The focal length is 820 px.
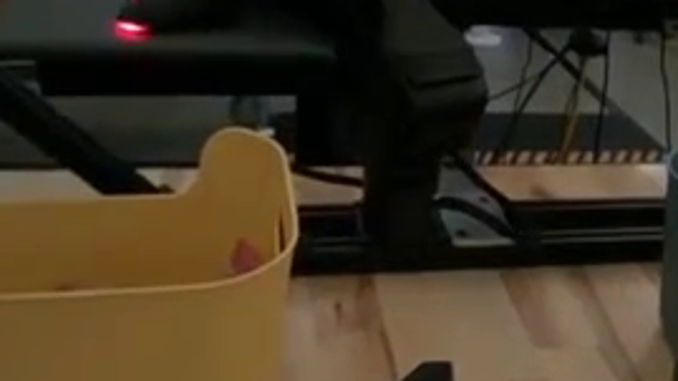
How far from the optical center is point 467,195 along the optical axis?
65.8cm

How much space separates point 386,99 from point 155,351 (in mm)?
244

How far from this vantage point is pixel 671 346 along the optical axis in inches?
19.87

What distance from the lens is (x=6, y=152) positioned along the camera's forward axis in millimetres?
2713

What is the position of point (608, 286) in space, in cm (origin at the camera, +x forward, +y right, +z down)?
(58.1, 19.9, 7.0)

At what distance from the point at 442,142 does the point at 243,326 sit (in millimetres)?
238

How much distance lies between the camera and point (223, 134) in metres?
0.513

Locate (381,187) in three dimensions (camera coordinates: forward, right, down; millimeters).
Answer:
(585, 32, -1)

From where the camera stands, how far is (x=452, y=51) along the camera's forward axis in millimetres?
547

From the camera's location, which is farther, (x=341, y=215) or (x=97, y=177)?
(x=341, y=215)

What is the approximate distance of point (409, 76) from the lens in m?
0.531

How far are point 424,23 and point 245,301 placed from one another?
10.16 inches

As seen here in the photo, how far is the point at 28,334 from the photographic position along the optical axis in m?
0.359

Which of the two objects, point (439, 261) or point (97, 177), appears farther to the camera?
point (439, 261)

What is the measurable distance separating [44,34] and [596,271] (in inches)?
22.95

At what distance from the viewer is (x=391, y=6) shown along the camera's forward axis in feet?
1.801

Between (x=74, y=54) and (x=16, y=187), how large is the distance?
0.197 meters

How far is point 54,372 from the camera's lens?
1.220ft

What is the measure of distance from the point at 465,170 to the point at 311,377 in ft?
0.754

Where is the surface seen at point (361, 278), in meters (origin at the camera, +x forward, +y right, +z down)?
(0.590, 0.018, 0.063)
